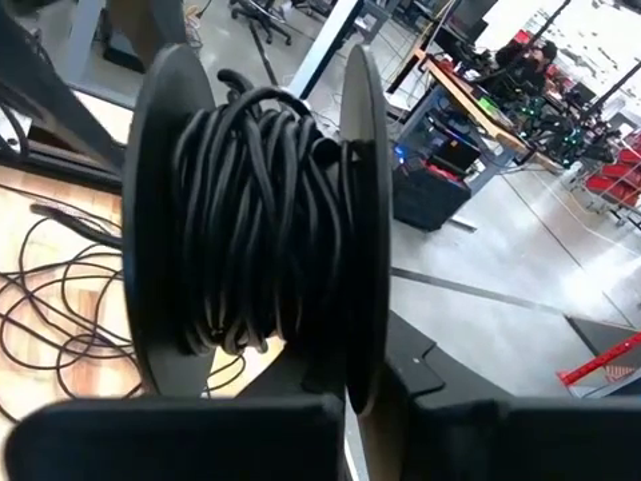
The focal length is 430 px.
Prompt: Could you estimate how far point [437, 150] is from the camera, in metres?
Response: About 2.93 meters.

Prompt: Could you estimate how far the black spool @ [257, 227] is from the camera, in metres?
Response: About 0.09 meters.

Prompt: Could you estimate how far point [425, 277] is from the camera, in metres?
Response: About 2.46 meters.

